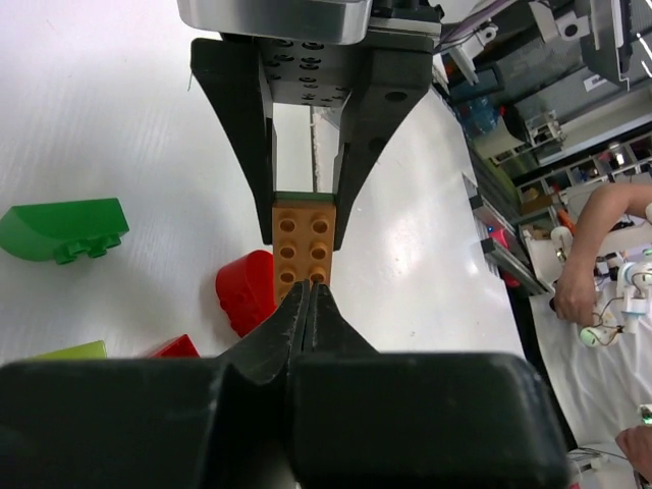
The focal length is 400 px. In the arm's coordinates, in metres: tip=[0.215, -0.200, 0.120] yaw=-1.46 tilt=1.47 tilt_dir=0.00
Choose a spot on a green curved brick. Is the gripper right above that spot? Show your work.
Green curved brick: at (59, 231)
Going straight down, the gripper lands at: (151, 360)
Offset right in the image ≈ -0.070 m
Offset up in the image ≈ 0.038 m
Image right, in the arm's axes = (cos(yaw), sin(yaw)) = (cos(-1.46), sin(-1.46)) = (0.111, -0.994)
Image up, in the arm's axes = (-sin(yaw), cos(yaw)) = (0.994, 0.111)
Move = offset right × image right + offset up × image up = -0.070 × (0.111, -0.994) + 0.038 × (0.994, 0.111) = (0.030, 0.074) m
New position = tip + move = (0.215, -0.200) + (0.030, 0.074) = (0.245, -0.126) m
Distance to move = √(0.030² + 0.074²) = 0.080 m
Lined up (within 0.02 m)? 0.080 ≥ 0.02, so no
